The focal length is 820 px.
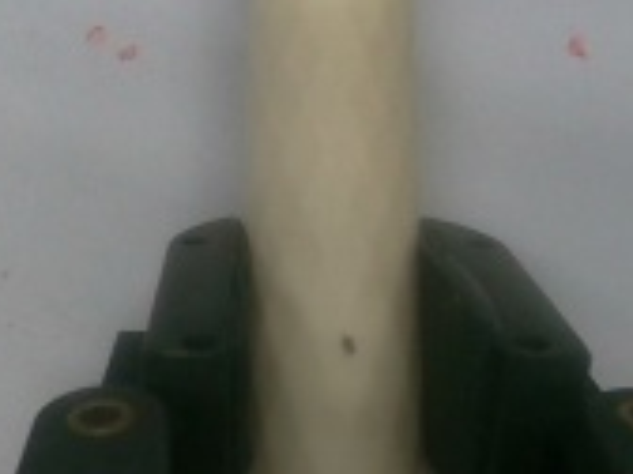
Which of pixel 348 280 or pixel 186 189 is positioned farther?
pixel 186 189

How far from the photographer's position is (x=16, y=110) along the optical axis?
0.12 metres

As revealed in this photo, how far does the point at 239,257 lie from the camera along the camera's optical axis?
0.09 metres

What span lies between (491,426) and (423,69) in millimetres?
72

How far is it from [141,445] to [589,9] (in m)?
0.11

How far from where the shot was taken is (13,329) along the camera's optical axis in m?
0.11

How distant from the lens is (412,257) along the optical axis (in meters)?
0.09

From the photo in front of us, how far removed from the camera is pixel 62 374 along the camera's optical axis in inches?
4.29

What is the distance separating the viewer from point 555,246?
0.12 m

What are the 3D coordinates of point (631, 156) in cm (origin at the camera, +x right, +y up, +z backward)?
(4.8, 1.2, -12.9)

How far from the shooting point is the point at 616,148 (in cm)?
12.9

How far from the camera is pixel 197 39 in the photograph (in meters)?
0.13

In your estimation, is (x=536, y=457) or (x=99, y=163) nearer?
(x=536, y=457)

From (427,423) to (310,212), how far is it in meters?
0.03

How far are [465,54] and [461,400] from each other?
0.233 feet

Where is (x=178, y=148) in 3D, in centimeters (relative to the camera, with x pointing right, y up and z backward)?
(-2.1, 1.3, -12.3)

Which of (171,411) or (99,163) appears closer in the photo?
(171,411)

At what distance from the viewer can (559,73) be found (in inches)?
5.25

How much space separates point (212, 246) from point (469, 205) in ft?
0.15

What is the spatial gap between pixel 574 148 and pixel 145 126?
0.216ft

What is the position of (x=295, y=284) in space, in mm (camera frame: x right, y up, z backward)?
(-2, -5, -87)
